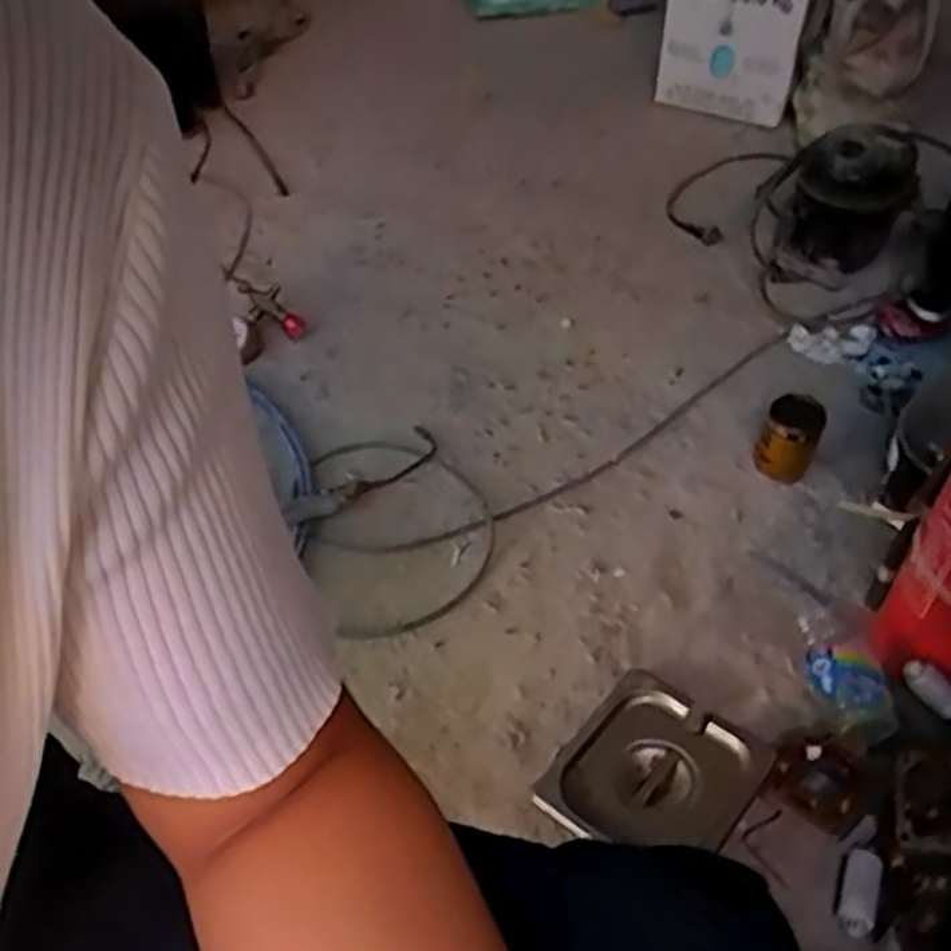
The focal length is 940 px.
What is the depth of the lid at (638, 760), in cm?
83.9
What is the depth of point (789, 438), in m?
1.070
